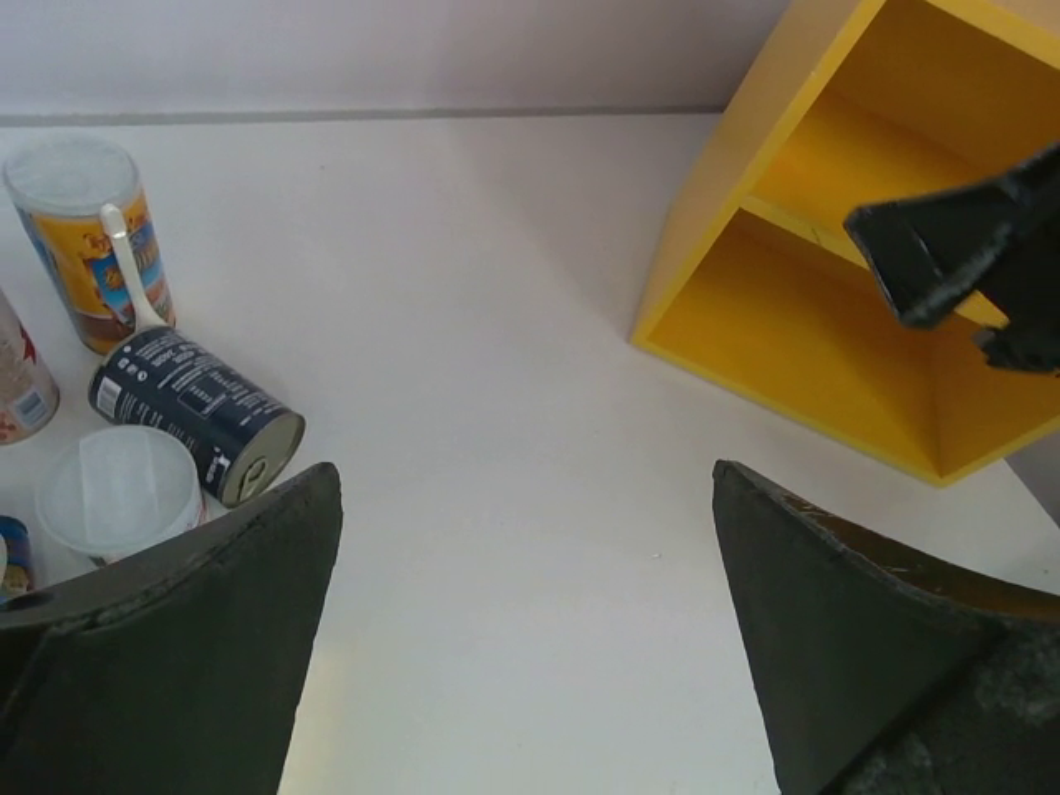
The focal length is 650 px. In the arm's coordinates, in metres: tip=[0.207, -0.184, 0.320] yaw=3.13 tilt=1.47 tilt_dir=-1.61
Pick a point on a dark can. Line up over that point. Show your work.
Dark can: at (159, 381)
Spot straight below the gripper: (386, 699)
Error right in the picture ≈ -0.163 m
Error up in the picture ≈ 0.157 m
Picture right, in the arm's axes = (cos(yaw), sin(yaw)) = (cos(3.13), sin(3.13)) = (-1.000, 0.012)
Picture up, in the arm's axes = (-sin(yaw), cos(yaw)) = (-0.012, -1.000)
Move = error right * picture right + error up * picture up = -0.163 * (-1.000, 0.012) + 0.157 * (-0.012, -1.000) = (0.161, -0.159) m
Goal = tip + move = (0.207, -0.184) + (0.161, -0.159) = (0.368, -0.343) m
Length of the move = sqrt(0.161^2 + (-0.159)^2) = 0.226 m
Lined up to begin with (within 0.02 m)? 0.226 >= 0.02, so no
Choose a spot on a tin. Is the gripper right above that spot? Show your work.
Tin: at (60, 178)
Spot straight below the gripper: (386, 699)
Error right in the picture ≈ -0.227 m
Error up in the picture ≈ 0.237 m
Picture right, in the arm's axes = (cos(yaw), sin(yaw)) = (cos(3.13), sin(3.13)) = (-1.000, 0.012)
Picture up, in the arm's axes = (-sin(yaw), cos(yaw)) = (-0.012, -1.000)
Move = error right * picture right + error up * picture up = -0.227 * (-1.000, 0.012) + 0.237 * (-0.012, -1.000) = (0.224, -0.240) m
Goal = tip + move = (0.207, -0.184) + (0.224, -0.240) = (0.431, -0.424) m
Length of the move = sqrt(0.224^2 + (-0.240)^2) = 0.328 m
Lined up (within 0.02 m)? 0.328 >= 0.02, so no
